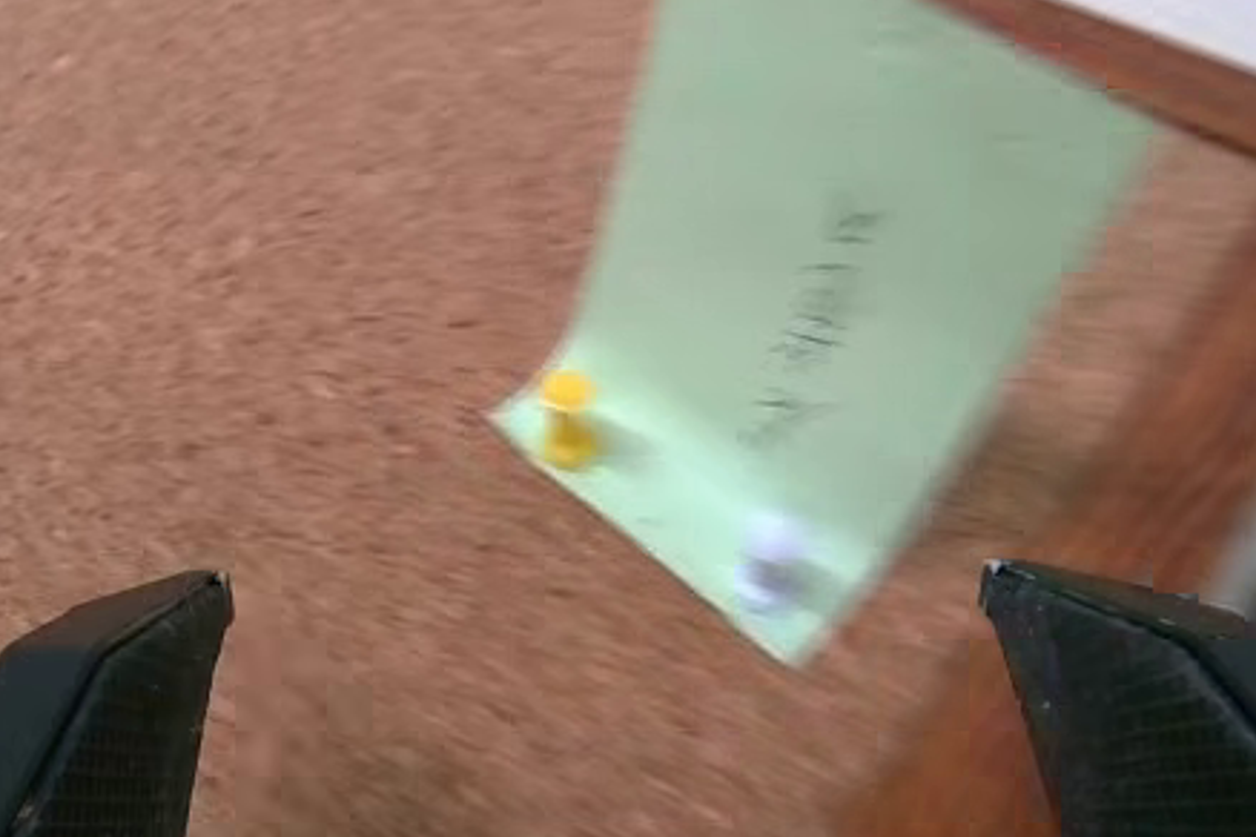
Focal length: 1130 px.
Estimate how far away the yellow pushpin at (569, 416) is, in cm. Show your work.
True size ≈ 1.3 cm
Endpoints: (569, 371), (569, 468)
Apparent size = 468 - 371 = 97 px
Distance = focal length × true size / apparent size = 1130 × 1.3 / 97 = 15.1 cm
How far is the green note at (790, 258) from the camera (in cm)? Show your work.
True size ≈ 6.8 cm
Endpoints: (639, 544), (925, 4)
Apparent size = √((925 - 639)² + (544 - 4)²) = 611 px
Distance = focal length × true size / apparent size = 1130 × 6.8 / 611 = 12.6 cm
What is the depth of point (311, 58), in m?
0.199
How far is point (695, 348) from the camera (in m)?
0.144
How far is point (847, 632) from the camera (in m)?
0.134
